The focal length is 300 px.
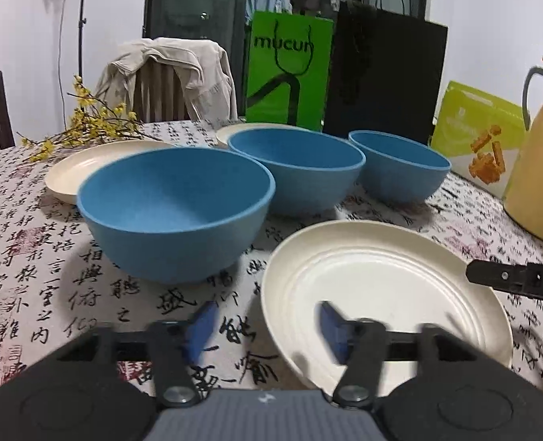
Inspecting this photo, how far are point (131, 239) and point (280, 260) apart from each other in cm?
11.2

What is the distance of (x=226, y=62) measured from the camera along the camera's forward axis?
1221 millimetres

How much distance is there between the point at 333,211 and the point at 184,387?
1.031 ft

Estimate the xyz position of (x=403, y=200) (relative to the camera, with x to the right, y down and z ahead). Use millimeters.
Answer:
(174, -28, 367)

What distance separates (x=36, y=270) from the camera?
0.691ft

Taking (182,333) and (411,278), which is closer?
(182,333)

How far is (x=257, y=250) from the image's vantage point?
0.901 feet

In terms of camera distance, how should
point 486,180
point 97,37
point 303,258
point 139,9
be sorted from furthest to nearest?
point 139,9 > point 97,37 > point 486,180 > point 303,258

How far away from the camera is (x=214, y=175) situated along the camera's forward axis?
0.283m

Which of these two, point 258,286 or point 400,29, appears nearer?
point 258,286

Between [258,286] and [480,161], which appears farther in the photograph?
[480,161]

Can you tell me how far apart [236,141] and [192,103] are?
1.020 metres

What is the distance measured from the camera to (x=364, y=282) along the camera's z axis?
0.796 feet

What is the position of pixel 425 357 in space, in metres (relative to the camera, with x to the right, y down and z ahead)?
(0.044, 0.038, 0.070)

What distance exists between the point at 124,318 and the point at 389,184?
0.325m

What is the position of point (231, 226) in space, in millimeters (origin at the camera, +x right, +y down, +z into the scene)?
(-24, 3, 177)

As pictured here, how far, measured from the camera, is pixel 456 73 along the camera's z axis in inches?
89.24

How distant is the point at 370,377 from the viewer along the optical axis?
2.50 inches

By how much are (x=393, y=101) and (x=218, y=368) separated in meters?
0.665

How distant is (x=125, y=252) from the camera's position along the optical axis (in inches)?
6.67

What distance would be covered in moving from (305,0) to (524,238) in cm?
312.3

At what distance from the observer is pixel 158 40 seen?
3.567 feet

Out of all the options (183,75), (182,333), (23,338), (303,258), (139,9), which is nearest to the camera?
(182,333)
